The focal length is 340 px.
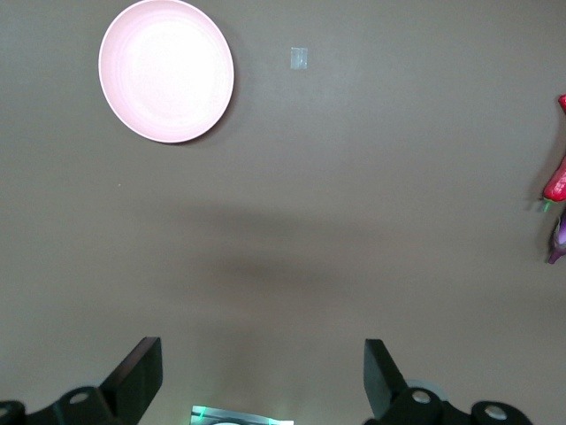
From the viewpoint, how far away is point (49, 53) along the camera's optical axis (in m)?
0.514

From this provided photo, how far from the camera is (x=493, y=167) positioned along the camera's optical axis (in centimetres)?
53.8

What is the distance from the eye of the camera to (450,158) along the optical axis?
536 millimetres

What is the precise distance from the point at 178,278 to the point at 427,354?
46.7 centimetres

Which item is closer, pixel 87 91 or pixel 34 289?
pixel 87 91

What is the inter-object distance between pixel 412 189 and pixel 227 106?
319 mm

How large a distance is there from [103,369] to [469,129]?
0.766m

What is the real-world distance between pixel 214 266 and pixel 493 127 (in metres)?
0.498

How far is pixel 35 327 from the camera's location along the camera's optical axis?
0.625 m

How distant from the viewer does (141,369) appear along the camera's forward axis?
5.12 inches

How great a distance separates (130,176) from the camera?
0.555m

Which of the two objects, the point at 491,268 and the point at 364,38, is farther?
the point at 491,268

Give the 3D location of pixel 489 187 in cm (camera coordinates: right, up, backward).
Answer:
(32.6, 4.7, -54.5)

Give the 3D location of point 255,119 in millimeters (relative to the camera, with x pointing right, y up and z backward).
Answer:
(-47, 149, -530)

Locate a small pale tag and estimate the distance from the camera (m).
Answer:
(300,59), 0.509 m

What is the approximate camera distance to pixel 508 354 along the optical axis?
613 mm

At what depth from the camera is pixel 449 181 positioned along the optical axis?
1.787 feet

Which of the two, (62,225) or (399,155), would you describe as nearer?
(399,155)
